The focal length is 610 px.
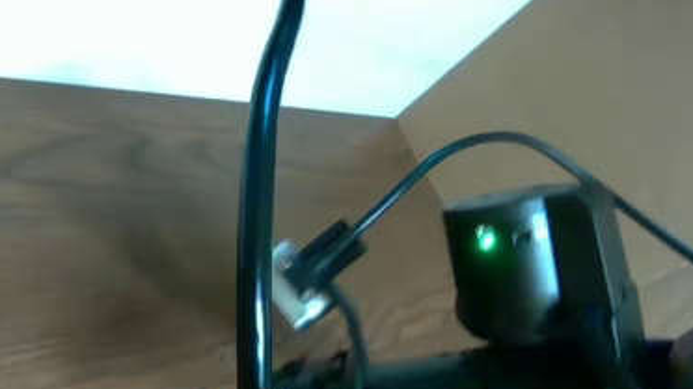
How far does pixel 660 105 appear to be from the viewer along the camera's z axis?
825mm

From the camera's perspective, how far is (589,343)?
0.26 metres

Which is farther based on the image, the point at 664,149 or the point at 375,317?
the point at 664,149

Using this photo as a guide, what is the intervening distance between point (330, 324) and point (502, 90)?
0.48m

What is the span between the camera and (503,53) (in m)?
0.95

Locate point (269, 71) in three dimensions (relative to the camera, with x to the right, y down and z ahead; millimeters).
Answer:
(-13, -20, 100)

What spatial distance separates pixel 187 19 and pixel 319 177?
286 millimetres

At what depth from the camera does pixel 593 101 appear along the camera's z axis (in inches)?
34.38

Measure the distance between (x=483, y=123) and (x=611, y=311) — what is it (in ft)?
2.41

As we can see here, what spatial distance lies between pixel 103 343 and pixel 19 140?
0.662ft

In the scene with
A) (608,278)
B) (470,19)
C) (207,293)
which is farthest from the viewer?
(470,19)

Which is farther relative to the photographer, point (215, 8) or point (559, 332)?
point (215, 8)

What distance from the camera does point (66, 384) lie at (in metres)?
0.42

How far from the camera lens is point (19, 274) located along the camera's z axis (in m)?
0.44

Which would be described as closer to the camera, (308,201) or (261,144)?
(261,144)

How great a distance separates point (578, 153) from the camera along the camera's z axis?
88.6 centimetres

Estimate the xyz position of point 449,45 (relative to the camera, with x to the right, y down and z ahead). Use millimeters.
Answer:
(146, -218, 928)

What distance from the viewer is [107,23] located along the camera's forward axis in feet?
1.79

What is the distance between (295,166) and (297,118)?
9.7 centimetres

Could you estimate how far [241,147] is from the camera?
2.379ft

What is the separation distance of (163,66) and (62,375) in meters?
0.35

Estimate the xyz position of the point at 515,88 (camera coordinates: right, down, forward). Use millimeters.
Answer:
(240, -154, 936)

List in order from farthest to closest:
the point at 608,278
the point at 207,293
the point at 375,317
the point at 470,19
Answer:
1. the point at 470,19
2. the point at 375,317
3. the point at 207,293
4. the point at 608,278
